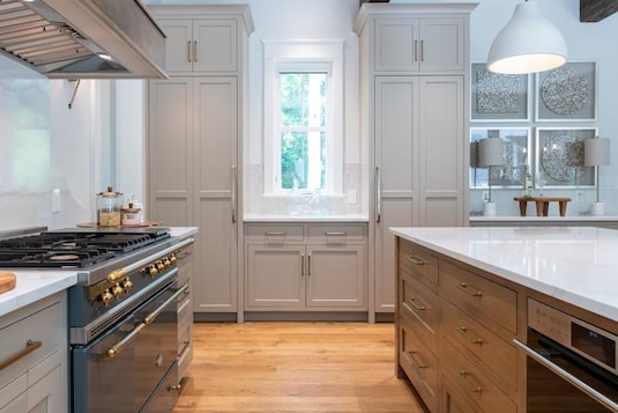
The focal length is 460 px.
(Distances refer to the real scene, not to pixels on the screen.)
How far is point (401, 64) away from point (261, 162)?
1.56 metres

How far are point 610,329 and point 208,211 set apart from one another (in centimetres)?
329

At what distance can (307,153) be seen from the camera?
180 inches

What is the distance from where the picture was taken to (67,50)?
6.33 ft

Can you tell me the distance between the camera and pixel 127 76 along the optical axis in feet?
7.28

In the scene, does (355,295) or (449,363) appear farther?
(355,295)

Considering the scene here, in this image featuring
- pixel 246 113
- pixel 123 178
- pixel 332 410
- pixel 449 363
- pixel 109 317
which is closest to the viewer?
pixel 109 317

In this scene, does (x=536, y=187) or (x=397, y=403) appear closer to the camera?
(x=397, y=403)

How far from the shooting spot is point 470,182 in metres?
4.60

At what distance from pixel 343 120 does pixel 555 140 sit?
2.13m

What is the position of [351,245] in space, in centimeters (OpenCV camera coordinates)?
(37, 34, 395)

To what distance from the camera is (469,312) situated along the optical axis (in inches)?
66.2

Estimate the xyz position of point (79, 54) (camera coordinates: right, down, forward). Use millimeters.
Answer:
(-1026, -674, 2016)

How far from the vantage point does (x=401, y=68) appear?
3998mm

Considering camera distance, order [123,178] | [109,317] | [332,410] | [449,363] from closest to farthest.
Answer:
[109,317] < [449,363] < [332,410] < [123,178]

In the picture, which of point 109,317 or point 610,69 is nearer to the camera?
point 109,317

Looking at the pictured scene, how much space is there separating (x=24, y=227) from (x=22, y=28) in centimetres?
88

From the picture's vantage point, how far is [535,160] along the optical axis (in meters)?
4.65

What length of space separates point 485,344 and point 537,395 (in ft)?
1.09

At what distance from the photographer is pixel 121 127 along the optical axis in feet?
11.5

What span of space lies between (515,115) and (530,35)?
101 inches

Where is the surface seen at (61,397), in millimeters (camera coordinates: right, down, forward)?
(-623, 480, 1118)

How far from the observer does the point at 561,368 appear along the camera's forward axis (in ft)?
3.54
